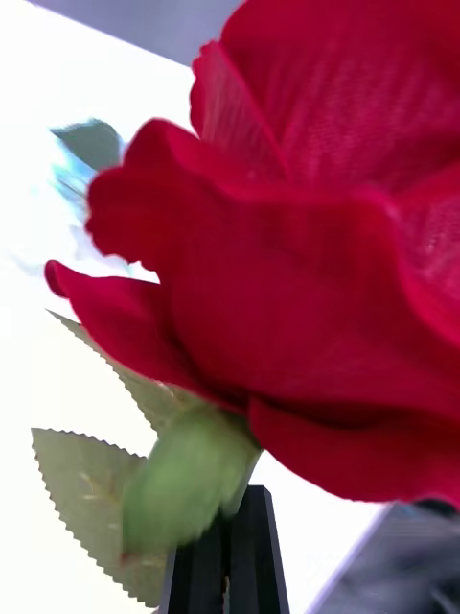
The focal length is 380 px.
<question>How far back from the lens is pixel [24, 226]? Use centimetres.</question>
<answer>32.9 centimeters.</answer>
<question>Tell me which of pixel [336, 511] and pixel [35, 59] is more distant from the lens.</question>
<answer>Pixel [336, 511] is the more distant one.</answer>
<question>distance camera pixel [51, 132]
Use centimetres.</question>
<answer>Roughly 36.8 centimeters from the viewpoint.</answer>
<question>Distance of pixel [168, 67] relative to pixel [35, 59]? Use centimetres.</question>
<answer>Around 20.9 centimeters, point to point.</answer>
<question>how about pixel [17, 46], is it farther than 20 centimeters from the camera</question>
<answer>Yes.</answer>
